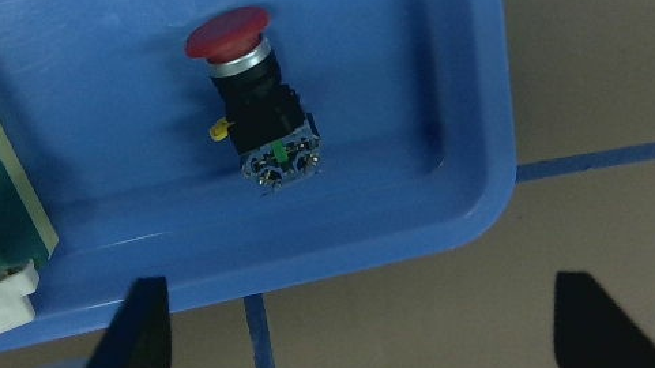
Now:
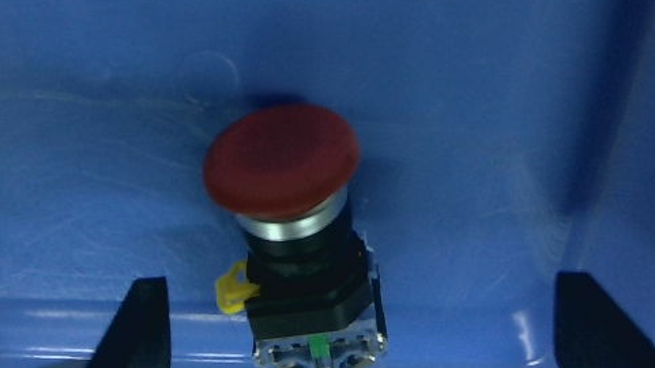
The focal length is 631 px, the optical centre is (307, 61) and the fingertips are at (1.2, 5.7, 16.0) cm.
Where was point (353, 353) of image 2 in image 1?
[302, 153]
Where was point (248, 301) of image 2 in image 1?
[229, 128]
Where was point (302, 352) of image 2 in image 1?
[271, 160]
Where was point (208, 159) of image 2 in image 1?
[186, 43]
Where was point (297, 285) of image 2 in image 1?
[256, 108]
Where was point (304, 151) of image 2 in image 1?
[240, 22]
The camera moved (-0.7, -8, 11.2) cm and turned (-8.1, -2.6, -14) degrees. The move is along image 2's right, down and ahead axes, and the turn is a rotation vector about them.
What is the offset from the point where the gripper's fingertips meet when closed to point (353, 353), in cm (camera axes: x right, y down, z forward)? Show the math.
Match in image 1: (302, 153)
Lens distortion: small
Without the rotation = (302, 153) rotated by (8.1, 2.6, 14) degrees = (319, 64)
Shift in y = 64 - 353 = -289 px
Pixels from centre = 64 - 61 = 3 px
Depth = (focal length * move down - pixels from centre * move ahead) / shift = (631 * (-8) - 3 * 11.2) / (-289) = (-5048 - 33.6) / (-289) = -5081.6 / (-289) = 17.6 cm
Right of the camera = (x - centre x) * depth / focal length = (353 - 307) * 17.6 / 631 = 1.3 cm
Down from the camera = (y - centre y) * depth / focal length = (353 - 61) * 17.6 / 631 = 8.1 cm
Offset = (right, down, depth) - fingertips = (1.3, 8.1, 17.6) - (1.2, 5.7, 16.0) = (0.1, 2.4, 1.6) cm
Is that point where the fingertips would close? no
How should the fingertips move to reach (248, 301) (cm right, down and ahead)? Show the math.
Match in image 1: (229, 128)
Lens distortion: small
Without the rotation = (229, 128) rotated by (8.1, 2.6, 14) degrees = (255, 22)
Shift in y = 22 - 301 = -279 px
Pixels from centre = 22 - 61 = -39 px
Depth = (focal length * move down - pixels from centre * move ahead) / shift = (631 * (-8) - (-39) * 11.2) / (-279) = (-5048 - (-436.8)) / (-279) = -4611.2 / (-279) = 16.5 cm
Right of the camera = (x - centre x) * depth / focal length = (248 - 307) * 16.5 / 631 = -1.5 cm
Down from the camera = (y - centre y) * depth / focal length = (301 - 61) * 16.5 / 631 = 6.3 cm
Offset = (right, down, depth) - fingertips = (-1.5, 6.3, 16.5) - (1.2, 5.7, 16.0) = (-2.7, 0.6, 0.5) cm
Is that point where the fingertips would close? maybe
